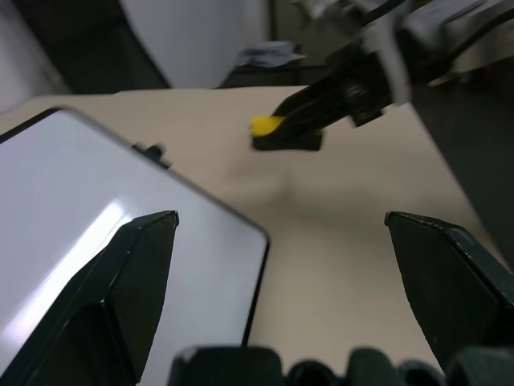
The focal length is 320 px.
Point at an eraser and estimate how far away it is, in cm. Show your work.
Position in the image: (265, 125)
Opposite edges: (250, 127), (276, 127)
Size in pixels = 276 - 250 = 26 px
Real size ≈ 2.5 cm
Distance from the camera = focal length * real size / size in pixels = 320 * 2.5 / 26 = 30.8 cm
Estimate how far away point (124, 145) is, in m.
0.248
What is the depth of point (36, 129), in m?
0.216
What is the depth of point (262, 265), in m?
0.251
